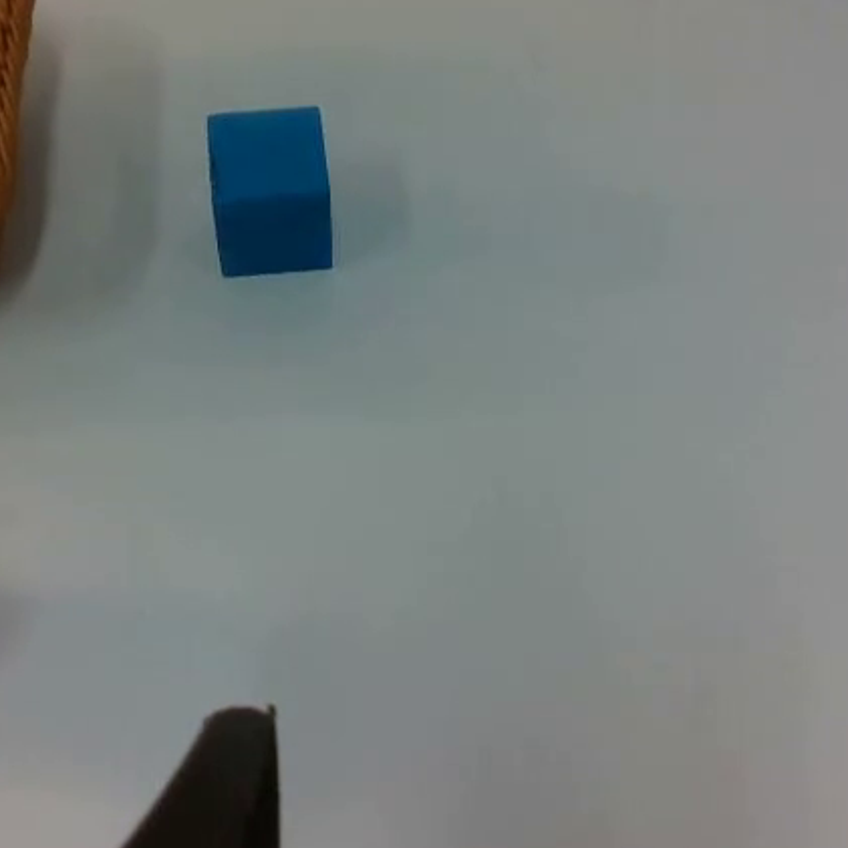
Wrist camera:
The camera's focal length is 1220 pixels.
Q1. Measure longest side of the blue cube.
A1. Probably 6.7 cm.

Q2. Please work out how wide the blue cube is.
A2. About 4.7 cm, judging by the image.

